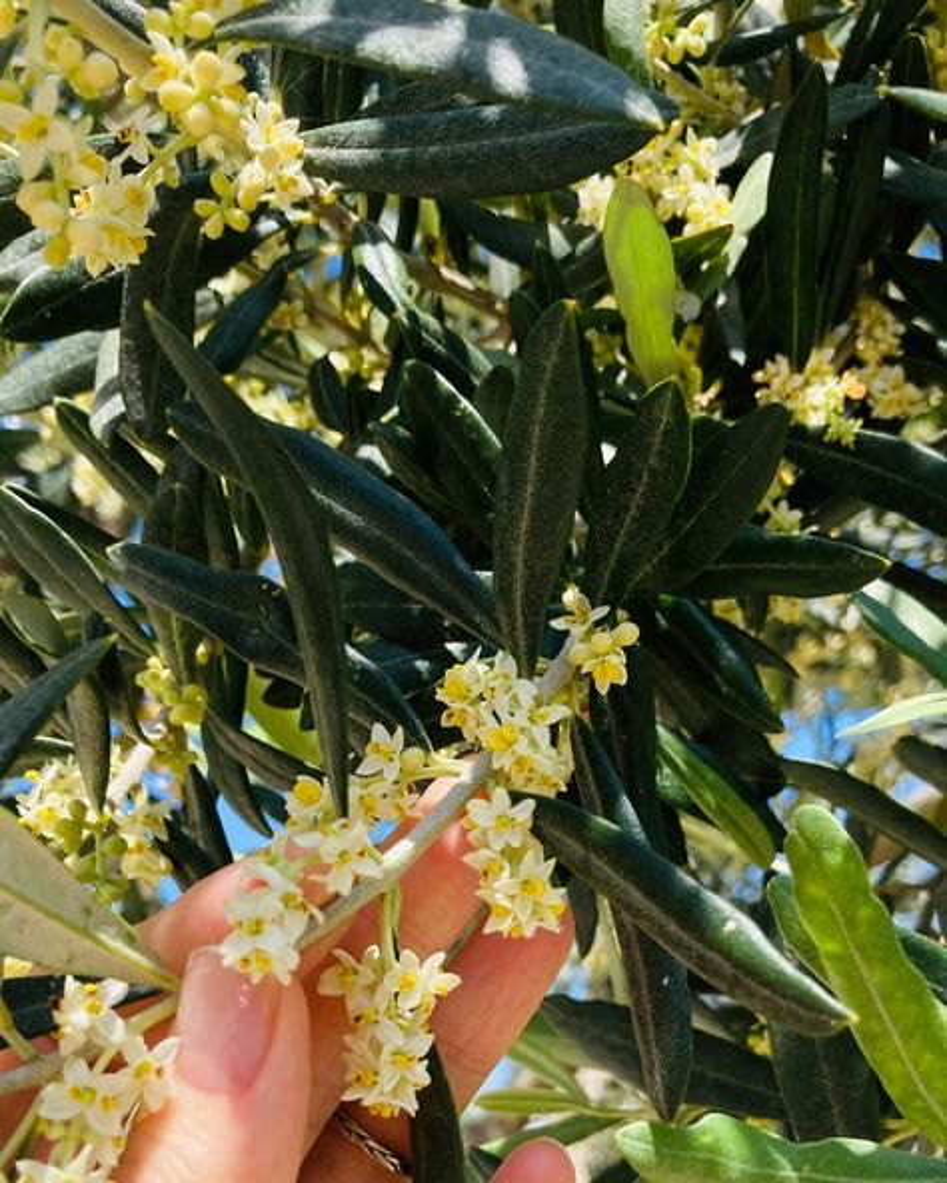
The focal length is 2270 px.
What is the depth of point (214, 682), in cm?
31.5
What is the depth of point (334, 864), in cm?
23.8
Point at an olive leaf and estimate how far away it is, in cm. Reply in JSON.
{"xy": [286, 540], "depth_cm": 23.2}
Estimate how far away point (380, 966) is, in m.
0.25
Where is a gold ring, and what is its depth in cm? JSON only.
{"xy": [372, 1146], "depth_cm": 28.5}
